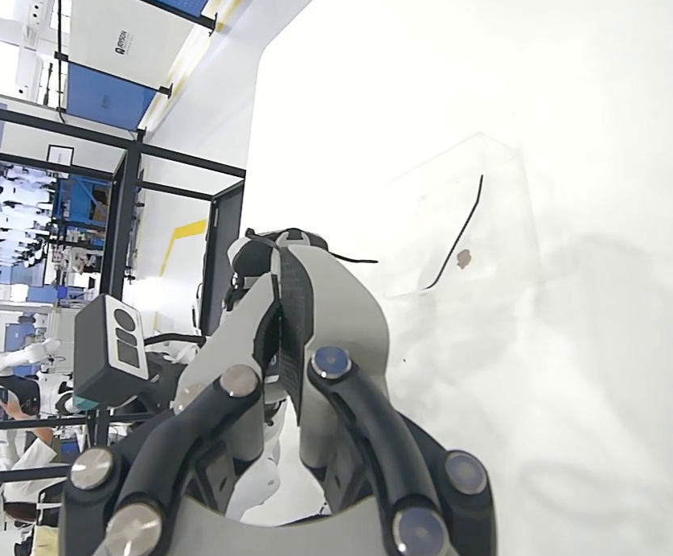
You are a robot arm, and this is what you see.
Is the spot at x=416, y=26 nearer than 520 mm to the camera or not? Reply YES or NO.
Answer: YES.
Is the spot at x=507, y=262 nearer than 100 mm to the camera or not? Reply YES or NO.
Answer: NO.
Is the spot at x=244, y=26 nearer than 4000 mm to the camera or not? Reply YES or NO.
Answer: YES.
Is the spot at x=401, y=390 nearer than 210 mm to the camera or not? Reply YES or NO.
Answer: NO.
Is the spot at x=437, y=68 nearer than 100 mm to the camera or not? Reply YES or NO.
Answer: NO.
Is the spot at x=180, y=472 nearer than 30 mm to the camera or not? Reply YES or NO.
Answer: NO.
